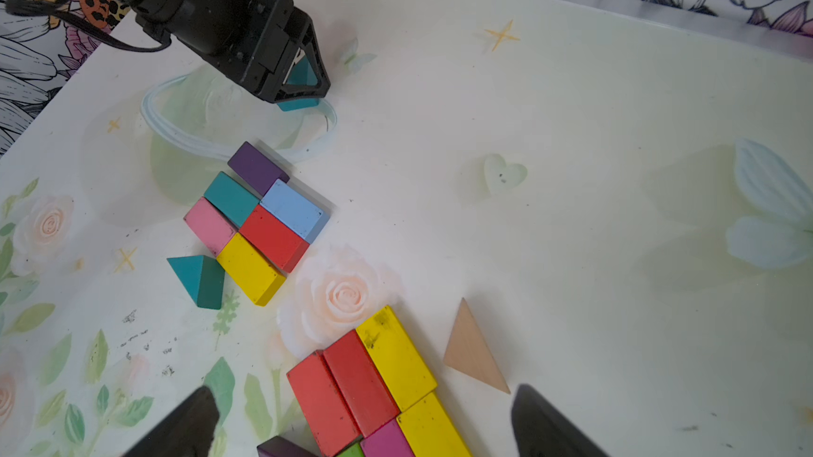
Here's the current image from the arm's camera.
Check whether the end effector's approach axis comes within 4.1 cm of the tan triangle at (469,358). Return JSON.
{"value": false}

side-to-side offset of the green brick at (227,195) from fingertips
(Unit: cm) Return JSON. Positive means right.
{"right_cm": -13.0}

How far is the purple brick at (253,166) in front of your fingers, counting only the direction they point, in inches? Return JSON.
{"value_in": 9.0}

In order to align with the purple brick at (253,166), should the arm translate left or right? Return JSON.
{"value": "left"}

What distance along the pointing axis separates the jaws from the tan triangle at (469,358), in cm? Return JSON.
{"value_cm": 7.7}

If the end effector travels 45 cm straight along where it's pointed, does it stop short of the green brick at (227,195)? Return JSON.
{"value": false}

